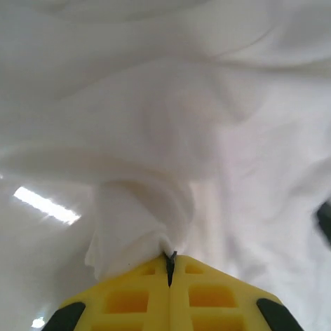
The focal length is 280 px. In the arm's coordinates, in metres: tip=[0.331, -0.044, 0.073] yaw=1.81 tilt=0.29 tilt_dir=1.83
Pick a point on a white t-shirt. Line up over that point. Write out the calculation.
White t-shirt: pixel (208, 140)
Where the gripper would land: (138, 191)
Gap right in the image ≈ 0.038 m
Gap up in the image ≈ 0.024 m
Image right, in the arm's axes = (cos(yaw), sin(yaw)) = (cos(1.81), sin(1.81)) = (-0.237, 0.972)
Image up, in the arm's axes = (-sin(yaw), cos(yaw)) = (-0.972, -0.237)
Move = gap right × image right + gap up × image up = 0.038 × (-0.237, 0.972) + 0.024 × (-0.972, -0.237) = (-0.032, 0.031) m
Target = tip + move = (0.331, -0.044) + (-0.032, 0.031) = (0.299, -0.013) m
Length of the move = √((-0.032)² + 0.031²) = 0.045 m
Lined up before the move (within 0.02 m)? 0.045 ≥ 0.02, so no
